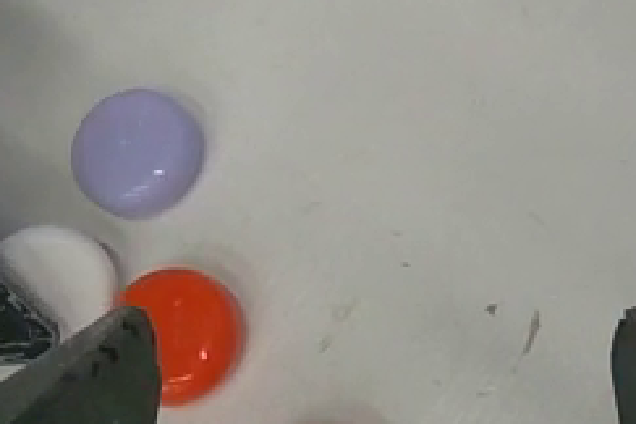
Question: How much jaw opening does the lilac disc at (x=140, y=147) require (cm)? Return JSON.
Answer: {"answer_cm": 4.8}

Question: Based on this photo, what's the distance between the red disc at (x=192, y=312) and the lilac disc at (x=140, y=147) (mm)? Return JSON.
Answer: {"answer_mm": 68}

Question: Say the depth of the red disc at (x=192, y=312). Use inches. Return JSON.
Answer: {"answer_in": 14.0}

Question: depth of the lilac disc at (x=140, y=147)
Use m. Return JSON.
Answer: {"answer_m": 0.379}

